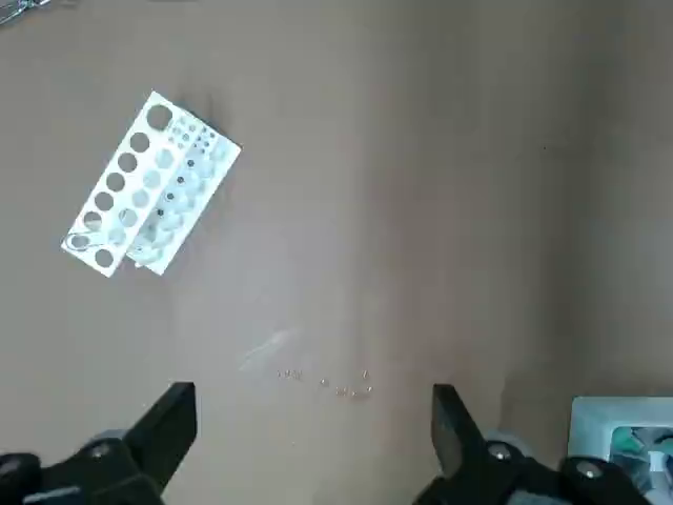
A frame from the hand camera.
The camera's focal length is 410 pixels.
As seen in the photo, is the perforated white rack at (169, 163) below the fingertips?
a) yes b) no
b
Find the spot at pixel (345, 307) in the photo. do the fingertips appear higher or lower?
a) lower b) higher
a
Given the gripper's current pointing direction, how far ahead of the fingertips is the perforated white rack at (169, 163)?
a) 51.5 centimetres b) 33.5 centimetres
b
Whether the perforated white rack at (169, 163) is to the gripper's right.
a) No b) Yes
a
